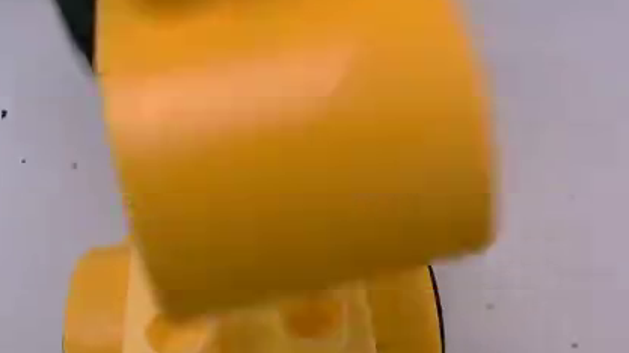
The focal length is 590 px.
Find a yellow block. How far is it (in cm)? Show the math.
Pixel: (291, 79)
Opposite edges: (108, 120), (468, 42)
Size in the image = √((468 - 108)² + (120 - 42)²) = 368 px
True size ≈ 3.2 cm
Depth = focal length × true size / size in the image = 590 × 3.2 / 368 = 5.1 cm
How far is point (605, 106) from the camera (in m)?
0.168
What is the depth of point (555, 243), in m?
0.136
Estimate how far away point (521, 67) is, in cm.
18.1
